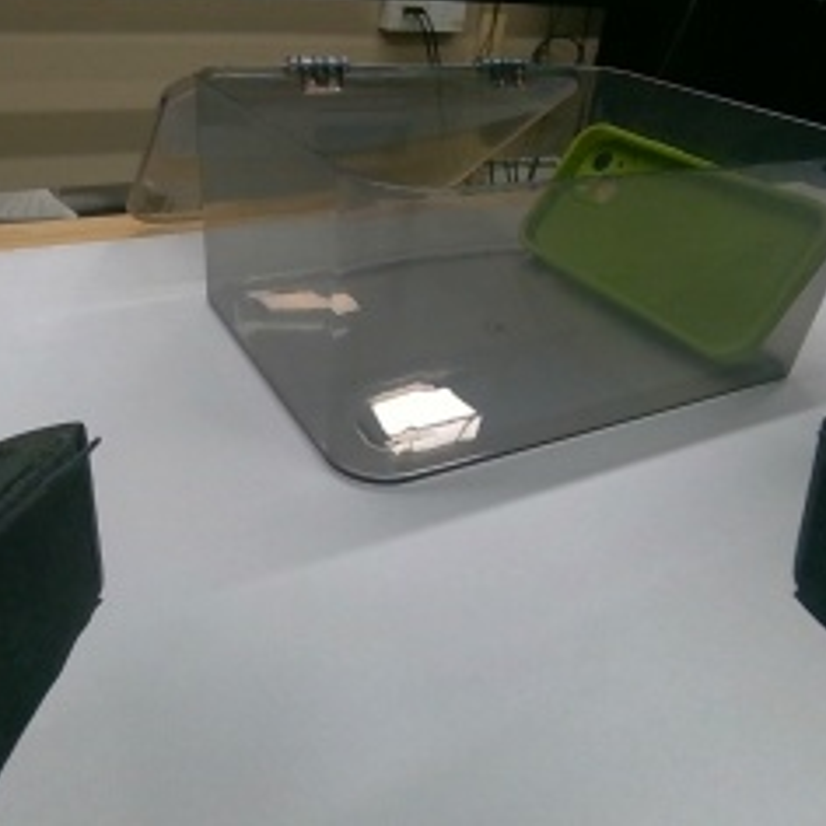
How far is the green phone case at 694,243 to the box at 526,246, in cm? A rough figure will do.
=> ~7 centimeters
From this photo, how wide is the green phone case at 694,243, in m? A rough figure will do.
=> The green phone case at 694,243: about 0.05 meters.
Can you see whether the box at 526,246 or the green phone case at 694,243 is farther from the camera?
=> That's the green phone case.
